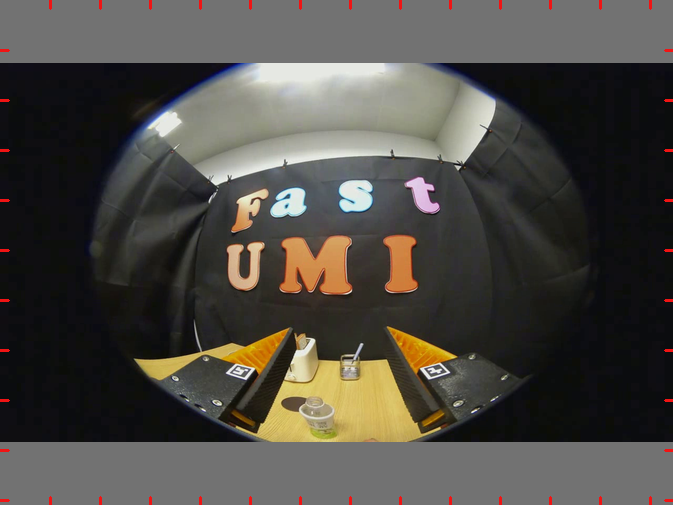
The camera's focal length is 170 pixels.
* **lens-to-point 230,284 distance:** 751 mm
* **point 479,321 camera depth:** 591 mm
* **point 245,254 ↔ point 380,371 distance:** 863 mm
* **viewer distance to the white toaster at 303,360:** 420 mm
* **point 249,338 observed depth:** 688 mm
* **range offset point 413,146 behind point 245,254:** 643 mm
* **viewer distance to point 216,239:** 824 mm
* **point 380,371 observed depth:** 516 mm
